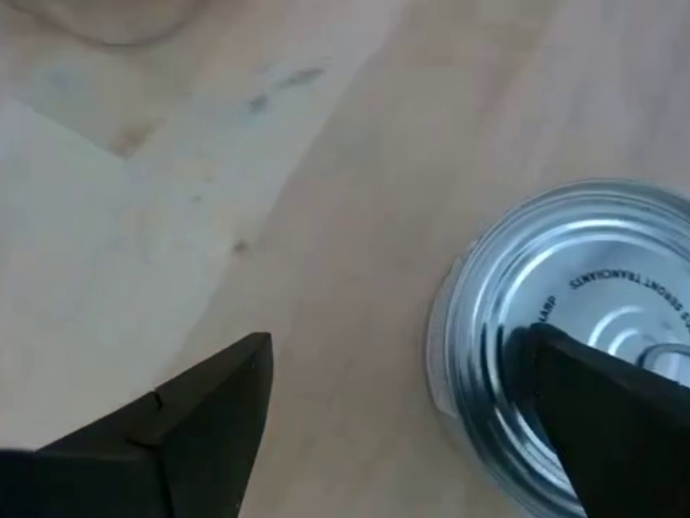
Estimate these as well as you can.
1. What distance is the spot at [176, 118] from the camera at?
I'd say 14.5 centimeters.
2. Let me know the depth of the spot at [130, 190].
That's 14.0 centimeters.
3. What's the distance to the spot at [493, 108] from the camera position?
Roughly 14.7 centimeters.
4. How far is the spot at [503, 157] from where the picture was taken?
14.3 centimeters.
